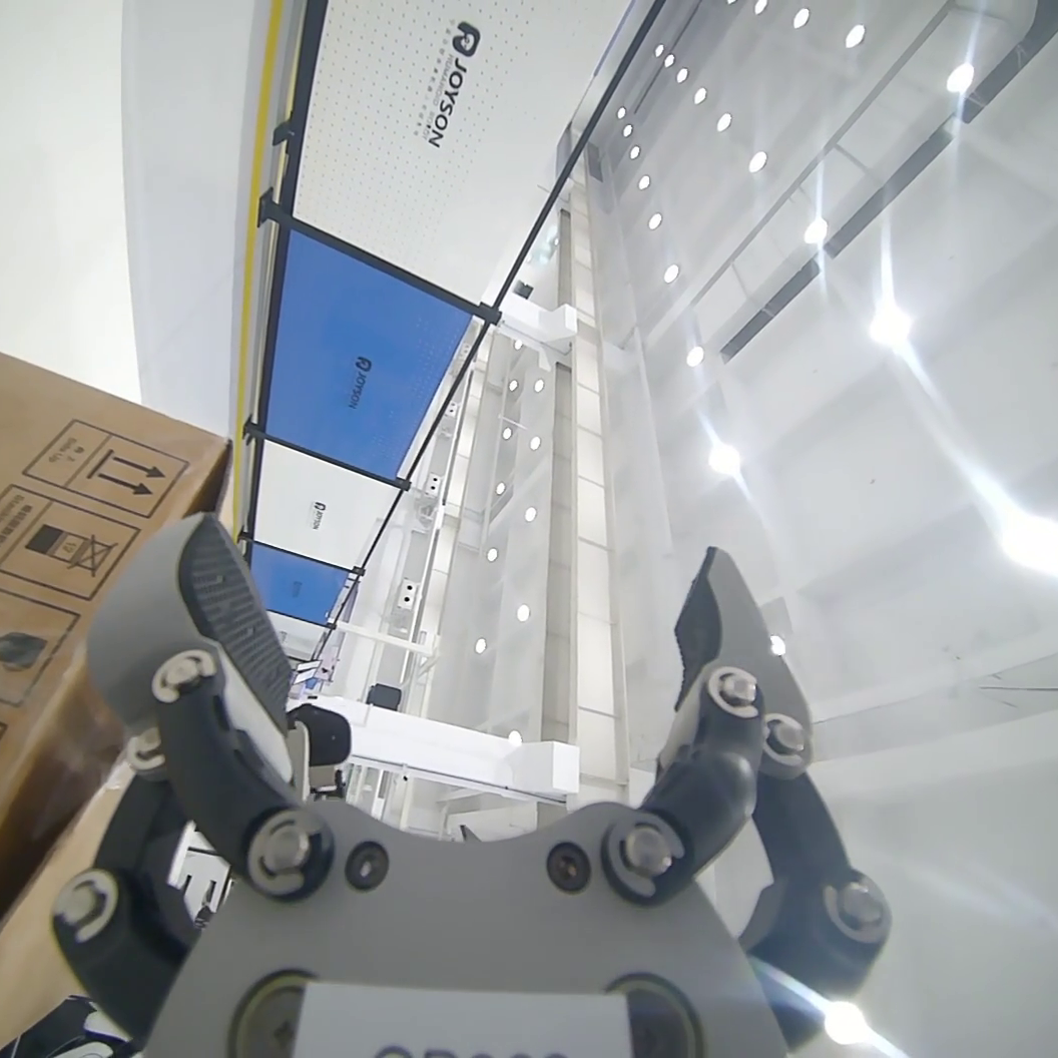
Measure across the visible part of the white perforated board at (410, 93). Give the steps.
True size ≈ 94.5 cm
Endpoints: (318, 54), (554, 154)
Apparent size = √((554 − 318)² + (154 − 54)²) = 256 px
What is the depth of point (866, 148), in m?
3.919
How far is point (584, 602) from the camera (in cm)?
524.2
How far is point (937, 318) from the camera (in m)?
3.362
